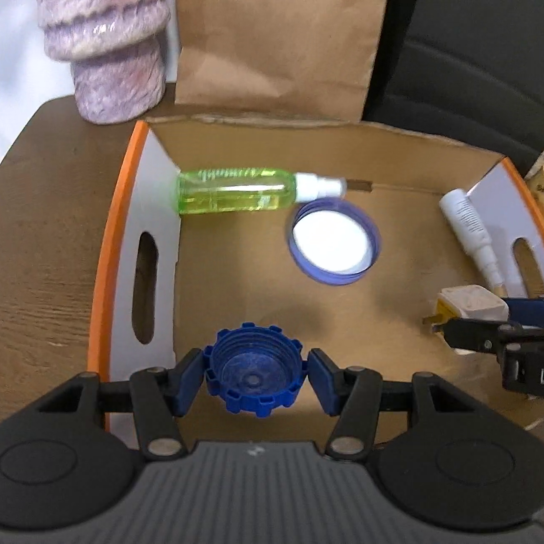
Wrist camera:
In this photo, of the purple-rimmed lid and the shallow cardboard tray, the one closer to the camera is the shallow cardboard tray.
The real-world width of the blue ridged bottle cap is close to 0.047 m.
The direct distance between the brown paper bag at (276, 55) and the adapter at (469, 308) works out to 0.279 m.
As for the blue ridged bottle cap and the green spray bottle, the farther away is the green spray bottle.
